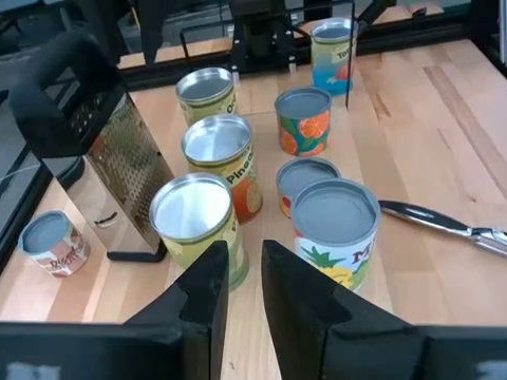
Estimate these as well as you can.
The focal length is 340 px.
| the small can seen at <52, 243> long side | 8.6 centimeters |
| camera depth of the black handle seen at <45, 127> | 28.5 centimeters |
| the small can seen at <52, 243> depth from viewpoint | 40.9 centimeters |
